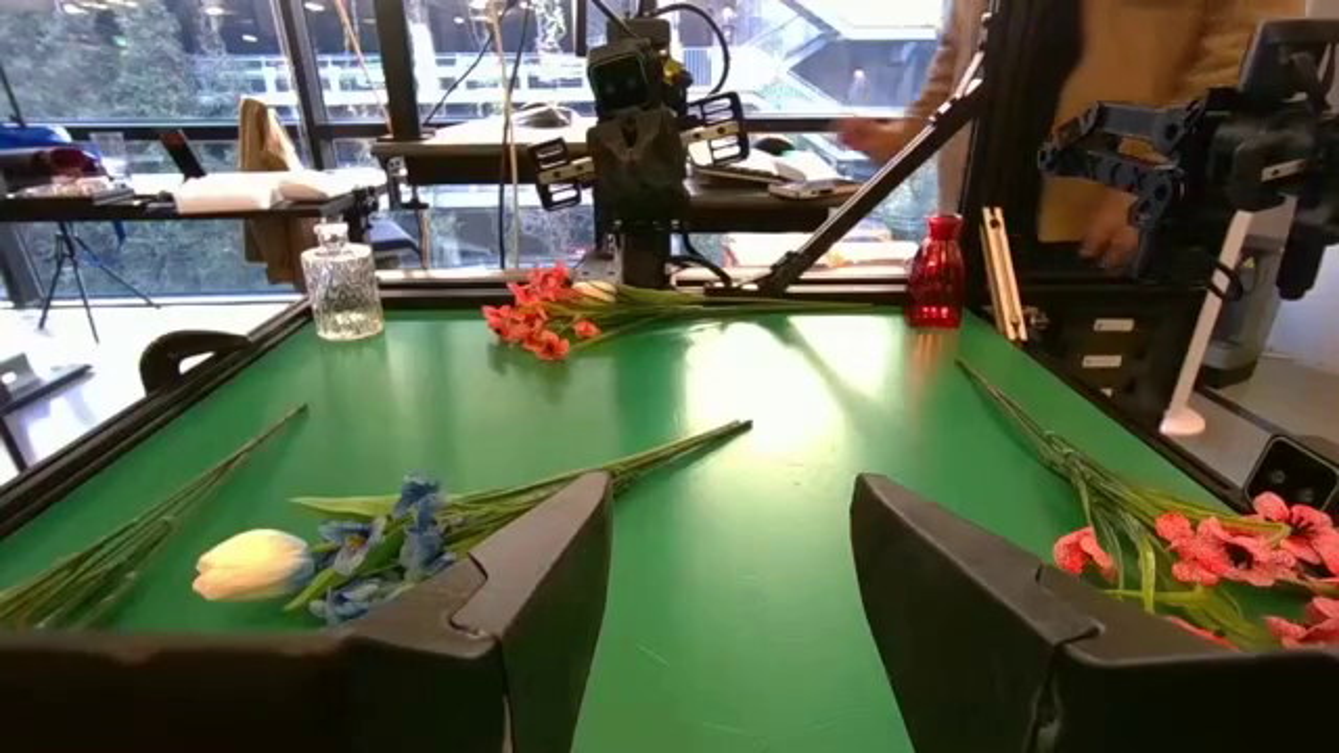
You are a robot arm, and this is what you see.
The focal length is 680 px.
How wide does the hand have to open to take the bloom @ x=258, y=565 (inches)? 1.2 in
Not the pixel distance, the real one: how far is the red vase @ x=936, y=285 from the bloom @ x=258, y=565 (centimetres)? 64.4 cm
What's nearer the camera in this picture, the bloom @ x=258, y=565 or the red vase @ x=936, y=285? the bloom
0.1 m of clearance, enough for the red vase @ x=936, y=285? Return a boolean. true
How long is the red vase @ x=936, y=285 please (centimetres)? 11.2 cm
